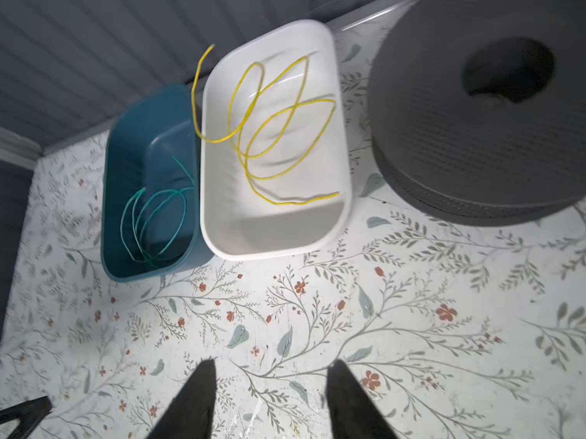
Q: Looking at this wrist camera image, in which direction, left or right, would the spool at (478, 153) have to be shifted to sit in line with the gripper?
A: Left.
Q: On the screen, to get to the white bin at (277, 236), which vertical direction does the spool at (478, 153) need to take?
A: Down.
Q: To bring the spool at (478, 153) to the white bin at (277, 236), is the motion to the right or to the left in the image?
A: Left.
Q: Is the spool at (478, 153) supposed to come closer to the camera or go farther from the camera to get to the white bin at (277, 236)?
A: Farther.
